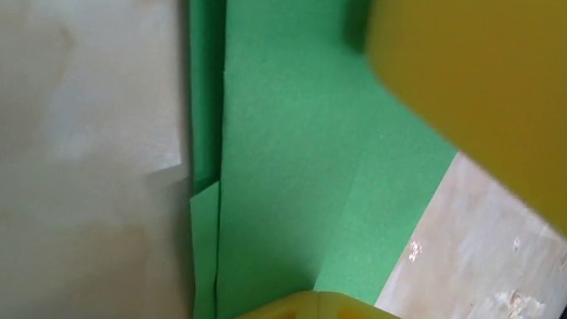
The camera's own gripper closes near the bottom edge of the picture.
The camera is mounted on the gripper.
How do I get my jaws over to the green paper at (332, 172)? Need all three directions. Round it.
right 0.00 m, up 0.03 m and forward 0.00 m
